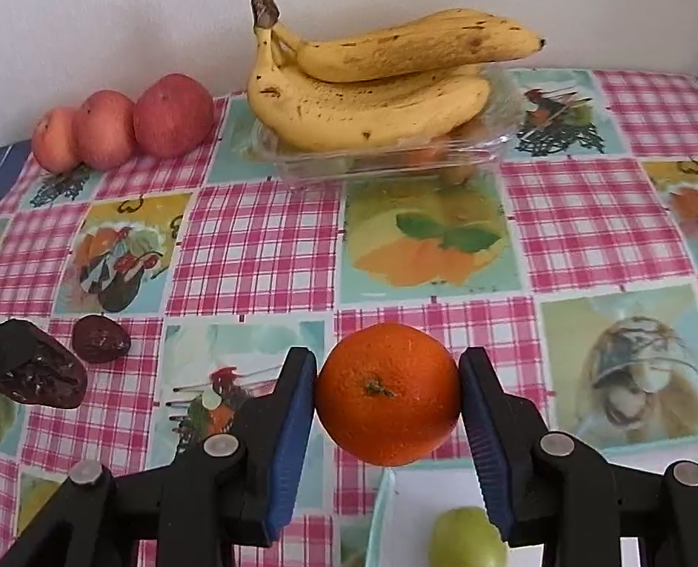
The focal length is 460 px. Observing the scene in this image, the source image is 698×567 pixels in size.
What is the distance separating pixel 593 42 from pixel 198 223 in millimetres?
404

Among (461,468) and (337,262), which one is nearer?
(461,468)

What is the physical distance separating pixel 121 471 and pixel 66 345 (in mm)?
117

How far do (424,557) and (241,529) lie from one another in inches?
7.04

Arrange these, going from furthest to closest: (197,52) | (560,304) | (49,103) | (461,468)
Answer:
(49,103)
(197,52)
(560,304)
(461,468)

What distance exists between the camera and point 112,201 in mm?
380

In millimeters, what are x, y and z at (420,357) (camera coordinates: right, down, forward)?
(18, 19, 112)

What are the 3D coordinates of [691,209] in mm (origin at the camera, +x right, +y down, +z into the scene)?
(264, -52, 276)

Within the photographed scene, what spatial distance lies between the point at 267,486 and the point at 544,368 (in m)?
0.213

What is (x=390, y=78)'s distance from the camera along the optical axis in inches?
12.35

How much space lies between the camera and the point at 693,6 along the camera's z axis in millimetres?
290

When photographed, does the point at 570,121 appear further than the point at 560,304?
Yes

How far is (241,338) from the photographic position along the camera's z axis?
0.288 metres

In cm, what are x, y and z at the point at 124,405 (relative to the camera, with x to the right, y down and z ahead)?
(-15.5, 8.6, 27.9)

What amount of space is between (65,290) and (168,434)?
16.8cm

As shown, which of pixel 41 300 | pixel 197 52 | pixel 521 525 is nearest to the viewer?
pixel 521 525

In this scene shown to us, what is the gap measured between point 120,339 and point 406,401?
0.807 feet

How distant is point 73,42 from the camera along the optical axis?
0.379m

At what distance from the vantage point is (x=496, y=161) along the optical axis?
0.335 m

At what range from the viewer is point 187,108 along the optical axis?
1.184 ft

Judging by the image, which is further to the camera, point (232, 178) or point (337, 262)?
point (232, 178)

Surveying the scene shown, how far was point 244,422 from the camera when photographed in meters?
0.092

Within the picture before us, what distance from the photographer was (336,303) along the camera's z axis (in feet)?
0.943
